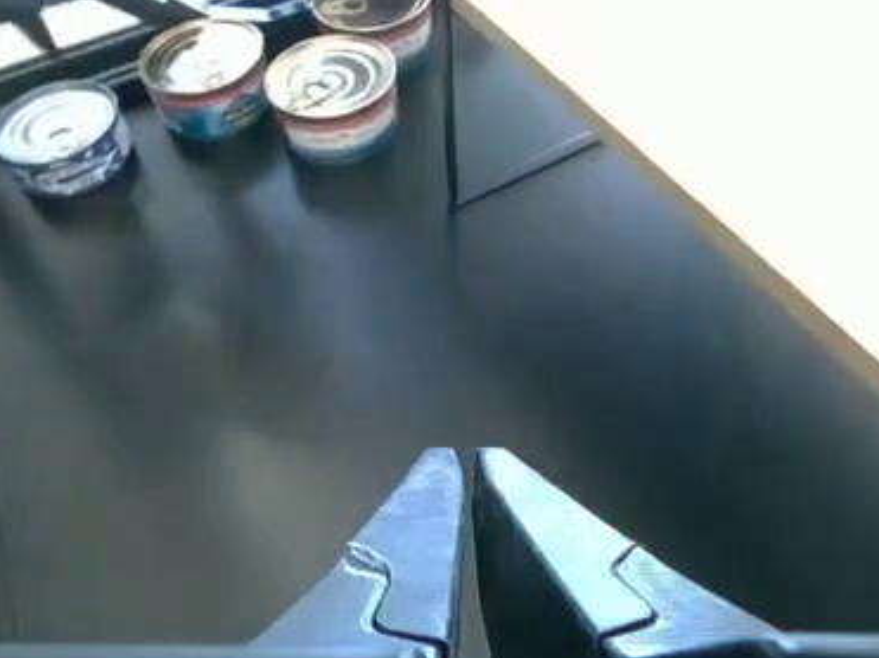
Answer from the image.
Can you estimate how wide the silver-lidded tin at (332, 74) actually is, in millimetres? Around 84 millimetres across.
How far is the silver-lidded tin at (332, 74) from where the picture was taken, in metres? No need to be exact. I'd estimate 0.52 metres.
